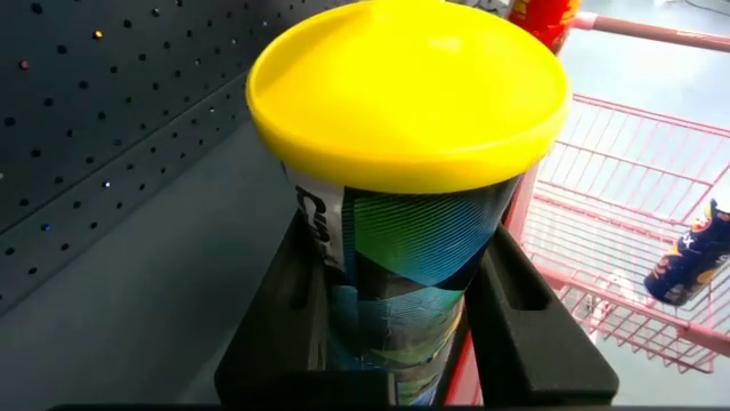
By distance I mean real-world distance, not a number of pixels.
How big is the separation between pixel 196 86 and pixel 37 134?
0.133 m

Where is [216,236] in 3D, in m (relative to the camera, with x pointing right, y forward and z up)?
(-0.117, 0.299, -0.017)

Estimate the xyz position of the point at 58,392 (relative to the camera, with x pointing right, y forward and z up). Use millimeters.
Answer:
(-179, 222, -104)

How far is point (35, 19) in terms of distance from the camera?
22.5cm

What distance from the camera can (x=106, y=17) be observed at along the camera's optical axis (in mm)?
258

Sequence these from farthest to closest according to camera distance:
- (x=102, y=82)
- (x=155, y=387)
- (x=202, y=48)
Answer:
1. (x=202, y=48)
2. (x=102, y=82)
3. (x=155, y=387)

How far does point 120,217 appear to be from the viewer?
309 mm

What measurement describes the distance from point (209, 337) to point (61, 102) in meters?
0.186

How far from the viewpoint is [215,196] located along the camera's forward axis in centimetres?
33.1

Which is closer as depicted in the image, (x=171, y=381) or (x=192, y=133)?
(x=171, y=381)

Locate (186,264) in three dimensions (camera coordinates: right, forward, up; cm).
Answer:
(-13.2, 28.2, -3.7)

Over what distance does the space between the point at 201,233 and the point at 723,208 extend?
0.675 meters

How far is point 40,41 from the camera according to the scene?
0.230m

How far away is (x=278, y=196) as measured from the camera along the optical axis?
332 millimetres

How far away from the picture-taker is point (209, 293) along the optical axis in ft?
0.868

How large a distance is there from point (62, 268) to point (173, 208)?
88 mm

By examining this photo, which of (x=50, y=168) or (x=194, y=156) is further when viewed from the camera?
(x=194, y=156)

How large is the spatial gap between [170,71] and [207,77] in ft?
0.130

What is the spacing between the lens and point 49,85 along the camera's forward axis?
0.790ft

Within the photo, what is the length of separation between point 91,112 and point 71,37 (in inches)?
1.95

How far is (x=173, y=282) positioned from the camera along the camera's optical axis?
272 mm

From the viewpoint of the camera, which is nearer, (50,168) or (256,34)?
(50,168)

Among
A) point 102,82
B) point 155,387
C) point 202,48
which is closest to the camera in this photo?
point 155,387
